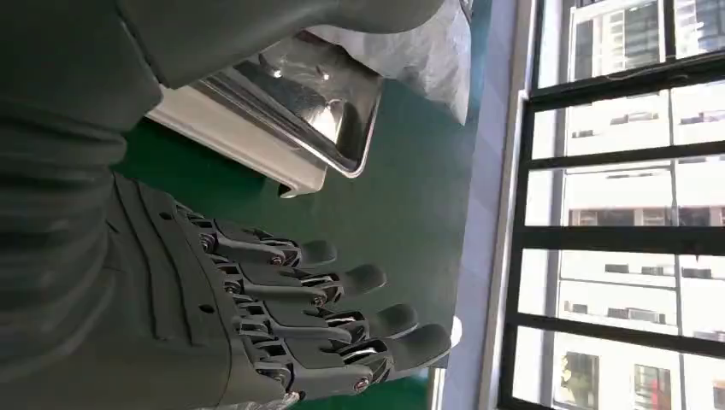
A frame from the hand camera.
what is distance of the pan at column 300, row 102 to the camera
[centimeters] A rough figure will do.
roughly 27 centimeters

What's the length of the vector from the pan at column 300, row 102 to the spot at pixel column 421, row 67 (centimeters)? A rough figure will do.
roughly 10 centimeters

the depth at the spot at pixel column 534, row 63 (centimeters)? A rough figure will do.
roughly 284 centimeters

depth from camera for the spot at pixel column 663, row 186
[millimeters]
roughly 2346 millimeters

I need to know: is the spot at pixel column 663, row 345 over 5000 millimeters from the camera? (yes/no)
no

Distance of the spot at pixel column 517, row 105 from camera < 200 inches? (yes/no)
yes

